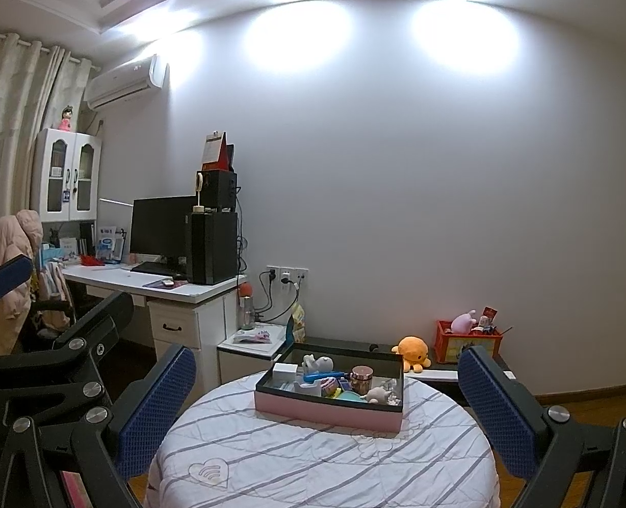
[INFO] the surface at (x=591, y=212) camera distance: 1.29 metres
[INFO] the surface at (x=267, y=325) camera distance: 1.74 metres
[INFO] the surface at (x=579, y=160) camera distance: 1.28 metres
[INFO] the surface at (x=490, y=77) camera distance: 1.37 metres
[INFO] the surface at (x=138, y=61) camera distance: 1.73 metres
